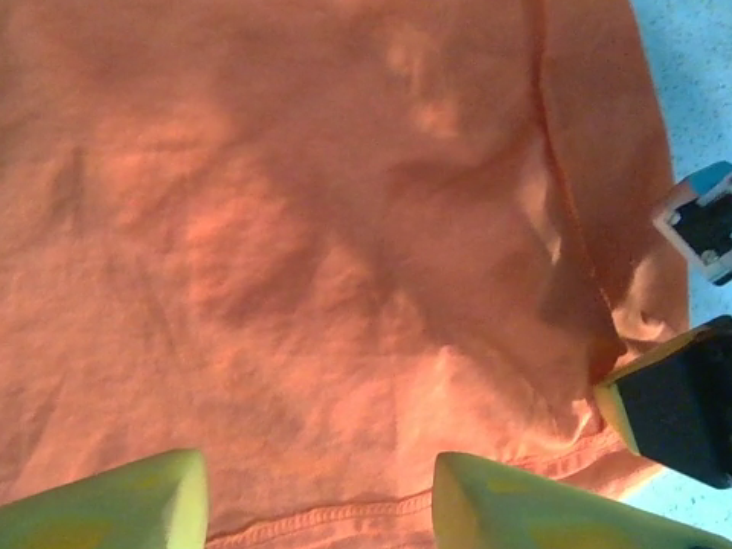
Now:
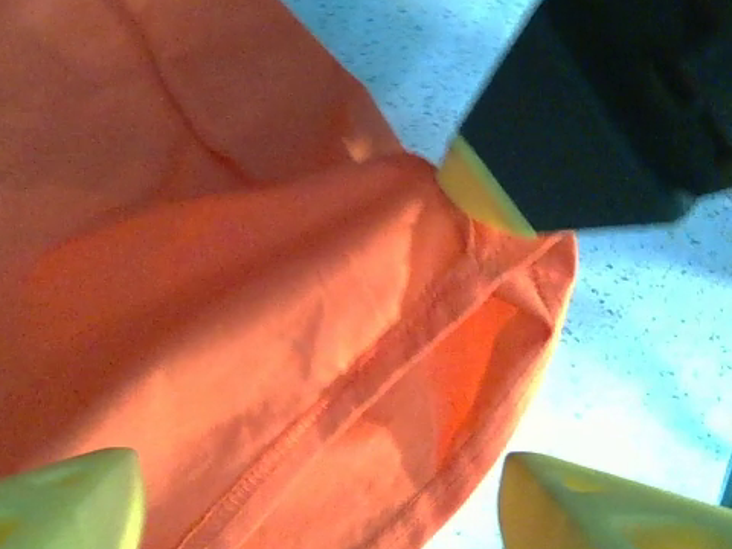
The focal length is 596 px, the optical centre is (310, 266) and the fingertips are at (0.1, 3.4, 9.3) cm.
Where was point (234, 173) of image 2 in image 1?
[557, 180]
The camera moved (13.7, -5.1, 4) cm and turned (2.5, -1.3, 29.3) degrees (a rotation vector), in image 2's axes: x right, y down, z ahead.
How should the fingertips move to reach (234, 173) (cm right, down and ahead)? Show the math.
Match in image 1: (557, 180)
Lens distortion: small
Corrected for the turn = (557, 180) rotated by (-2.5, 1.3, -29.3) degrees = (503, 92)
Shift in x = 503 − 234 = 269 px
Pixels from centre = 503 − 310 = 193 px
Depth = (focal length × move right − pixels from centre × move ahead) ÷ shift = (596 × 13.7 − 193 × 4) ÷ 269 = (8165.2 − 772) ÷ 269 = 7393.2 ÷ 269 = 27.5 cm
Right of the camera = (x − centre x) × depth ÷ focal length = (234 − 310) × 27.5 ÷ 596 = -3.5 cm
Down from the camera = (y − centre y) × depth ÷ focal length = (173 − 266) × 27.5 ÷ 596 = -4.3 cm
From the fingertips = (right, down, depth) − fingertips = (-3.5, -4.3, 27.5) − (0.1, 3.4, 9.3) = (-3.6, -7.7, 18.2) cm
Between the fingers? no
